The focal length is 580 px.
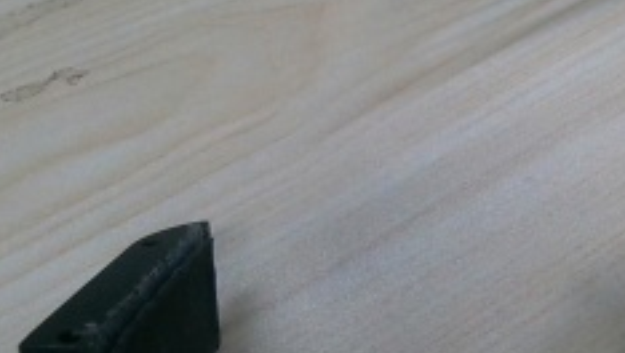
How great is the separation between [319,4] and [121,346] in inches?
4.19

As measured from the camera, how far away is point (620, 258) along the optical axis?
104 mm

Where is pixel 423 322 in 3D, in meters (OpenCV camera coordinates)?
(0.020, 0.027, 0.103)

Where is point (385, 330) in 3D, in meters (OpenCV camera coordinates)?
(0.014, 0.028, 0.103)

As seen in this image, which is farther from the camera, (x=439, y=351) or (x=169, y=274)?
(x=439, y=351)

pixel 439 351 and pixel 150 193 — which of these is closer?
pixel 439 351

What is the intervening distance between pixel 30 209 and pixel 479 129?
0.311 ft

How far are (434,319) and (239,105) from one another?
2.56 inches

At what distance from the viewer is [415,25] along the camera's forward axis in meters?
0.142

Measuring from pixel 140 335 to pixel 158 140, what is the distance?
0.069 meters

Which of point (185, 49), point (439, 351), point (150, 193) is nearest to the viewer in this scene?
point (439, 351)

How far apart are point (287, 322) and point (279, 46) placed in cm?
6.8

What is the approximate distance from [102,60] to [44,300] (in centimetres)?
6.0

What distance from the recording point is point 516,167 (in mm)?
118

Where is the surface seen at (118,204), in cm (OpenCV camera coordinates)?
(-3.9, 0.6, 12.5)

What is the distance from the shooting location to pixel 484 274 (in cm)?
10.7

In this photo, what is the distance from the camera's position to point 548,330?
9.9cm

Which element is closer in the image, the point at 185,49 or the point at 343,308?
the point at 343,308

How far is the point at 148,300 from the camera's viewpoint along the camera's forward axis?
2.87 inches

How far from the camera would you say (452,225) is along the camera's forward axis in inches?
4.43

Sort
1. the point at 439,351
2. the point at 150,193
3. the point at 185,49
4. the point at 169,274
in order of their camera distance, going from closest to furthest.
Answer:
the point at 169,274 → the point at 439,351 → the point at 150,193 → the point at 185,49

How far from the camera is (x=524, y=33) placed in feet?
0.450

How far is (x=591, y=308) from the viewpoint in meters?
0.100
